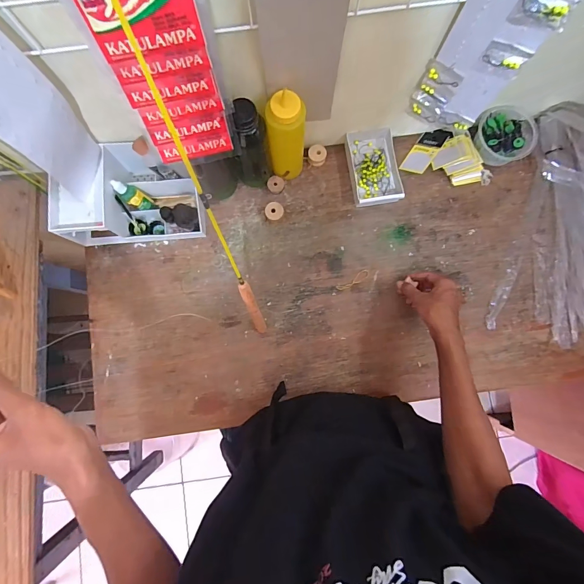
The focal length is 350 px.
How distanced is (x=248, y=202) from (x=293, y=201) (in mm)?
85

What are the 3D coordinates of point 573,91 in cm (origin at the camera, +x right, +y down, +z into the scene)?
(48.5, -34.6, 60.5)

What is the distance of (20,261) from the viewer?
57.1 cm

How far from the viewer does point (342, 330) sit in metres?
0.639

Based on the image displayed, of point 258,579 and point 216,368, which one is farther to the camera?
point 216,368

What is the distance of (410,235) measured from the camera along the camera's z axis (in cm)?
65.6

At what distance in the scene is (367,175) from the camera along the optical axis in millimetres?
662

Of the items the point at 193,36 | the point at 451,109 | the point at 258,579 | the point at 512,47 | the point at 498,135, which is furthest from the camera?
the point at 498,135

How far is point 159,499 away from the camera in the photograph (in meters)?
1.210

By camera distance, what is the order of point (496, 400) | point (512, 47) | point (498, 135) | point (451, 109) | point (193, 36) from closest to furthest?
point (193, 36) → point (512, 47) → point (451, 109) → point (498, 135) → point (496, 400)

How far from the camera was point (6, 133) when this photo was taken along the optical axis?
377 mm

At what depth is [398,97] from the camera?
1.882 ft

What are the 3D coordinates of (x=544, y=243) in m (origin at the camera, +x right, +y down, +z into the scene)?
(0.459, -0.089, 0.638)

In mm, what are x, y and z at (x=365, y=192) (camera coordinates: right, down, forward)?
(138, -186, 657)

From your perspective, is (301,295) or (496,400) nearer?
(301,295)

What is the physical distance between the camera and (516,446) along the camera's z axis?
1340mm

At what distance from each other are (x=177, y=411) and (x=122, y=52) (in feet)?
1.712

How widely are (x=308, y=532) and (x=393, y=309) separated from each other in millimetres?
416

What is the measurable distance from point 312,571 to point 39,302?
0.587 meters

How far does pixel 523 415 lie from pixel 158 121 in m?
1.215

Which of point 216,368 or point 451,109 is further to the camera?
point 216,368

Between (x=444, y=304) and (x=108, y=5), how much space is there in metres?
0.519

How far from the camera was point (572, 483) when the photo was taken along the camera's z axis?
1.303m
